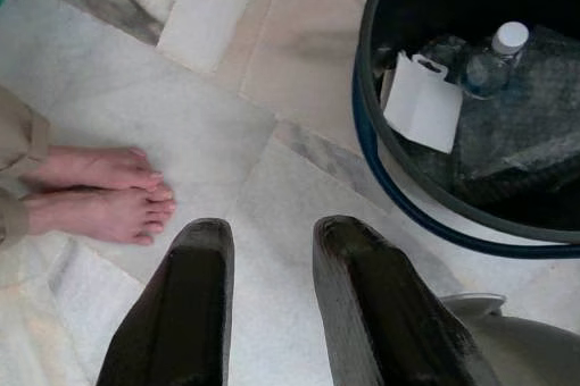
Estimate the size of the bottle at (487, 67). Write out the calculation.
Physical size ≈ 10.1 cm
Edges: (473, 97), (511, 21)
Size in pixels = √((511 − 473)² + (97 − 21)²) = 85 px
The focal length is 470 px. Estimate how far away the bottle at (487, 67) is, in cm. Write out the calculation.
Depth = focal length × physical size ÷ size in pixels = 470 × 10.1 ÷ 85 = 55.8 cm
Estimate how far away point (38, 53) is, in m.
0.841
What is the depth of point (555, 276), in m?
0.600
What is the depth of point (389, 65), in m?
0.564
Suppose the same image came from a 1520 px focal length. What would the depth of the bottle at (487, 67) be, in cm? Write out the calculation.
Depth = focal length × physical size ÷ size in pixels = 1520 × 10.1 ÷ 85 = 180.6 cm
